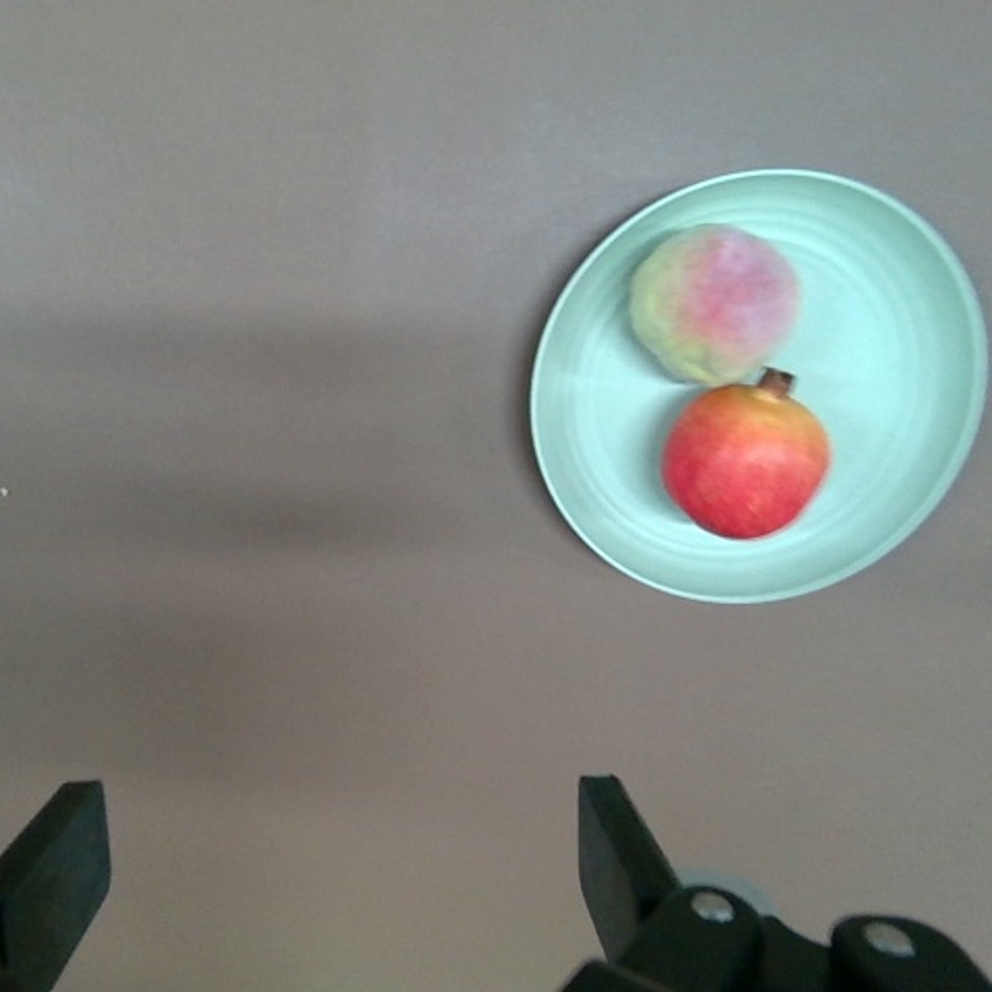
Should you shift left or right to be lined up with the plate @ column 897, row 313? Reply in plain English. For alignment with the plate @ column 897, row 313, the direction of travel is right.
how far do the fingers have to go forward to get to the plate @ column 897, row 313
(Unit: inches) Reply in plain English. The gripper's remaining advance to be level with the plate @ column 897, row 313 is 10.1 in.
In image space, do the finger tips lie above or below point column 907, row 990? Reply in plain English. The finger tips appear above point column 907, row 990 in the image.
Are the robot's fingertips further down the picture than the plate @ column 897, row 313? Yes.
